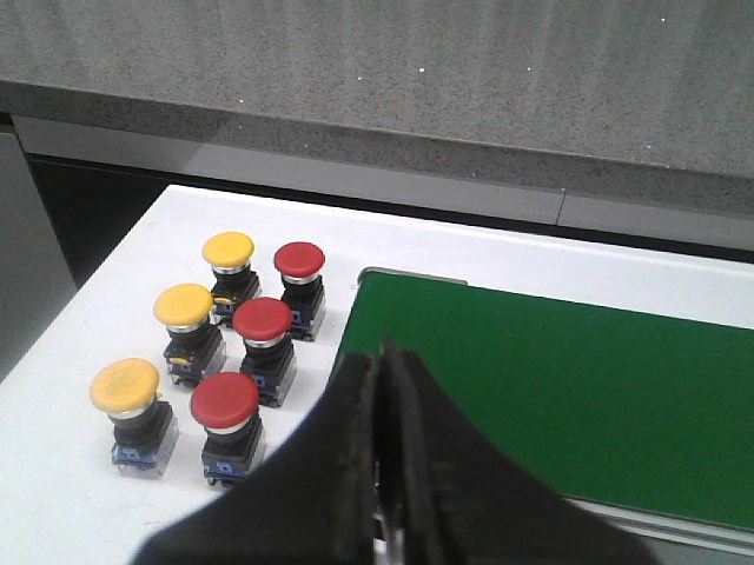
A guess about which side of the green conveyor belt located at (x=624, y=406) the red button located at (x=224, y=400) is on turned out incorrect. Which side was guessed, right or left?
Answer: right
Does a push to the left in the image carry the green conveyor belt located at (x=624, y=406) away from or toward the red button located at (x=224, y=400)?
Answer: toward
